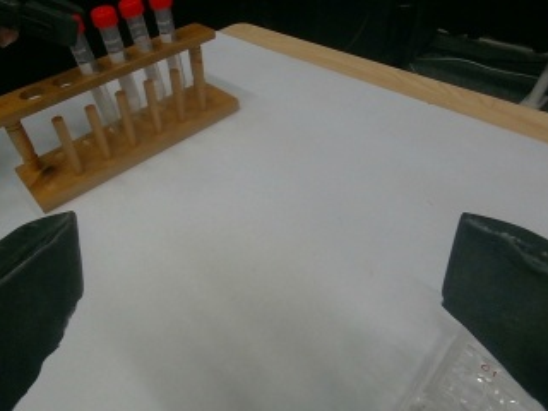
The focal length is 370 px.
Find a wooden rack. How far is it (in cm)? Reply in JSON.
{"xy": [59, 175], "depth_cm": 35.2}
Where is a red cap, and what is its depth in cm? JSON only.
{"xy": [105, 17], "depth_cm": 32.0}
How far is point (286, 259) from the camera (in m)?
0.28
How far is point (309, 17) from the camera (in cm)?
150.4
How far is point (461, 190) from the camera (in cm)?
32.0
